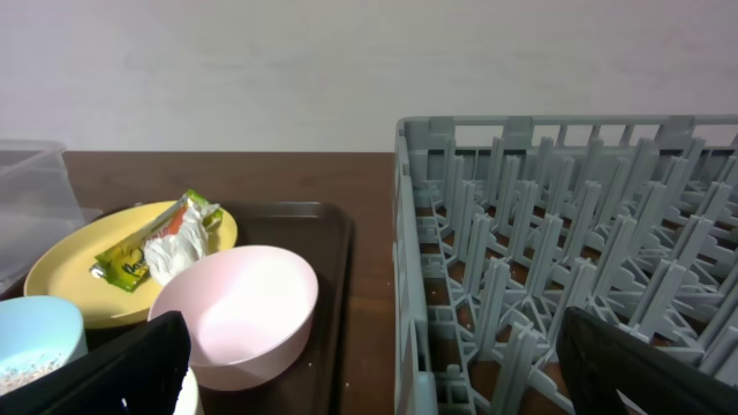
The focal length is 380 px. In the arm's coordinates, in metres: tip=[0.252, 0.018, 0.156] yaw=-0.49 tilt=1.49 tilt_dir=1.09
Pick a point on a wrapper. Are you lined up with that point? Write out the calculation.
Wrapper: pixel (163, 247)
Spot straight below the gripper: below the image
Gap right in the image ≈ -0.196 m
Gap up in the image ≈ 0.217 m
Image right, in the arm's axes = (cos(yaw), sin(yaw)) = (cos(-0.49), sin(-0.49)) = (0.882, -0.471)
Image up, in the arm's axes = (-sin(yaw), cos(yaw)) = (0.471, 0.882)
Move = gap right × image right + gap up × image up = -0.196 × (0.882, -0.471) + 0.217 × (0.471, 0.882) = (-0.071, 0.284) m
Target = tip + move = (0.252, 0.018) + (-0.071, 0.284) = (0.181, 0.302) m
Distance to move = √((-0.071)² + 0.284²) = 0.293 m
Lined up (within 0.02 m)? 0.293 ≥ 0.02, so no
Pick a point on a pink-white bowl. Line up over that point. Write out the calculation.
Pink-white bowl: pixel (236, 311)
Spot straight below the gripper: below the image
Gap right in the image ≈ -0.115 m
Gap up in the image ≈ 0.160 m
Image right, in the arm's axes = (cos(yaw), sin(yaw)) = (cos(-0.49), sin(-0.49)) = (0.882, -0.471)
Image up, in the arm's axes = (-sin(yaw), cos(yaw)) = (0.471, 0.882)
Move = gap right × image right + gap up × image up = -0.115 × (0.882, -0.471) + 0.160 × (0.471, 0.882) = (-0.026, 0.195) m
Target = tip + move = (0.252, 0.018) + (-0.026, 0.195) = (0.226, 0.213) m
Distance to move = √((-0.026)² + 0.195²) = 0.197 m
Lined up before moving (within 0.02 m)? 0.197 ≥ 0.02, so no
